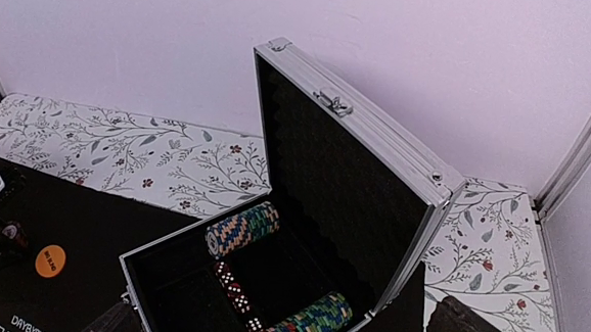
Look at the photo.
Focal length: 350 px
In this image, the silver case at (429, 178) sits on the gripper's right.
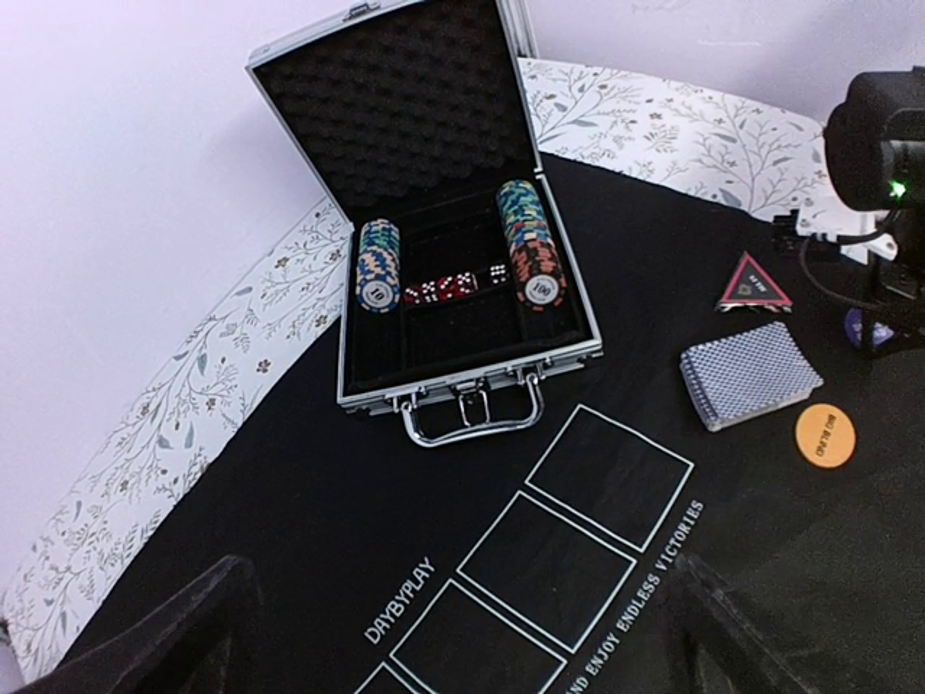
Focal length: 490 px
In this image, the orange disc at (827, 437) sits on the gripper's right.
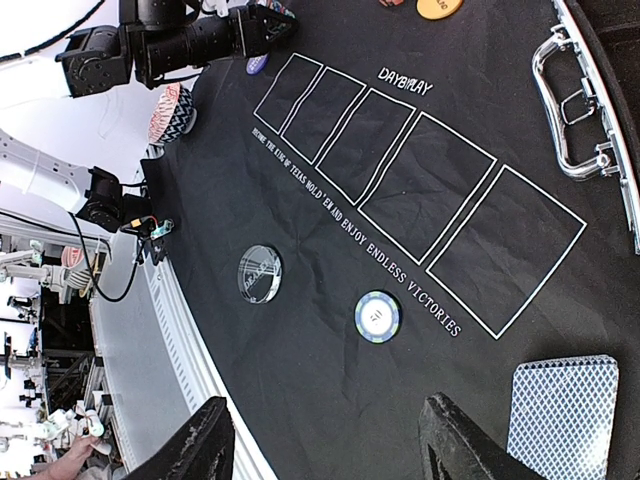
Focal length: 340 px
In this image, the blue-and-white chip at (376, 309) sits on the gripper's right.
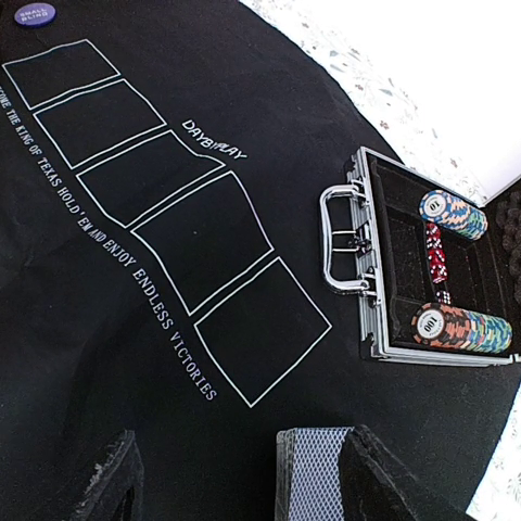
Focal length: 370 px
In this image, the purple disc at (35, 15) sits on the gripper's left.
